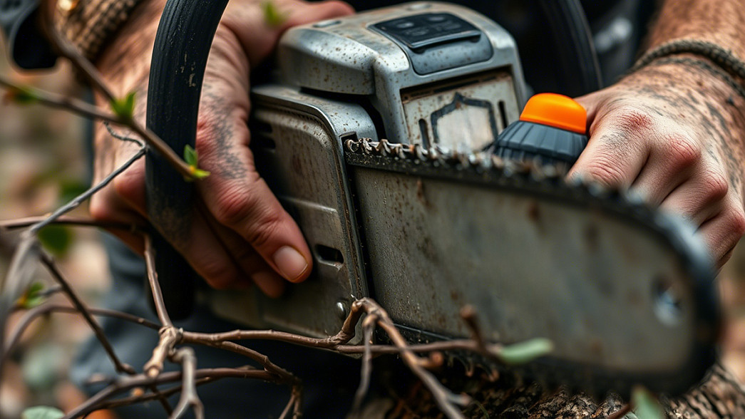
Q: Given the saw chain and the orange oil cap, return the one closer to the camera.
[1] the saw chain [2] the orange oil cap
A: [1]
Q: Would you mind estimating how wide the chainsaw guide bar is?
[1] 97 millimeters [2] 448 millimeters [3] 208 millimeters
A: [1]
